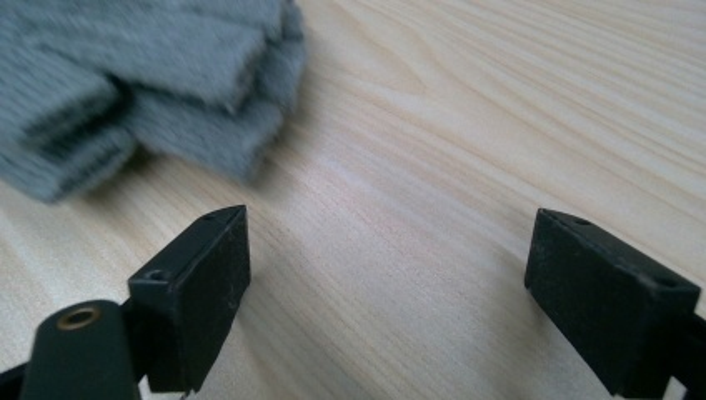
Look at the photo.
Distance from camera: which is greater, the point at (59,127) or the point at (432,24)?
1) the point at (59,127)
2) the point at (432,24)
2) the point at (432,24)
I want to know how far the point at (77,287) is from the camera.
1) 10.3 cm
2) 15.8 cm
1) 10.3 cm
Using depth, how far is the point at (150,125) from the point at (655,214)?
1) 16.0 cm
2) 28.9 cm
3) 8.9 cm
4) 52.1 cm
1) 16.0 cm
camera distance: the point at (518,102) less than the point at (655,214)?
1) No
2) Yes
1) No
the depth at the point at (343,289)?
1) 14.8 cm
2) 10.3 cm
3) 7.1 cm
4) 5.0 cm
2) 10.3 cm
